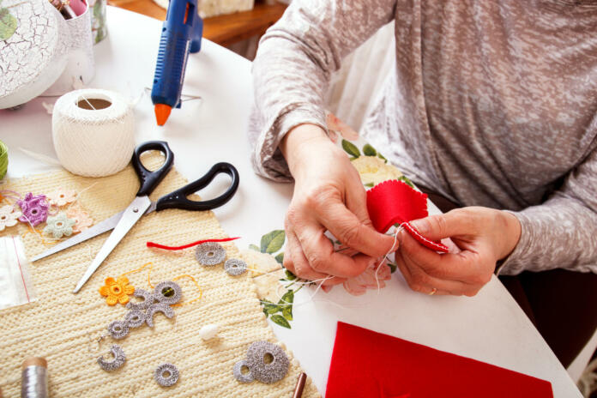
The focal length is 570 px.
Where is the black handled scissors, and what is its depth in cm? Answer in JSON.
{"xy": [147, 204], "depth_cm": 51.4}
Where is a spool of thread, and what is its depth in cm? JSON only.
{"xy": [93, 132], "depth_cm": 49.3}
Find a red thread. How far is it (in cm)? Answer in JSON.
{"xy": [188, 245], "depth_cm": 49.9}
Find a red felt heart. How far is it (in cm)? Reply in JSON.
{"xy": [399, 209], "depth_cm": 50.4}
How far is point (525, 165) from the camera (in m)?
0.682
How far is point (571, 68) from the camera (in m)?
0.627
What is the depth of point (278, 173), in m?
0.578
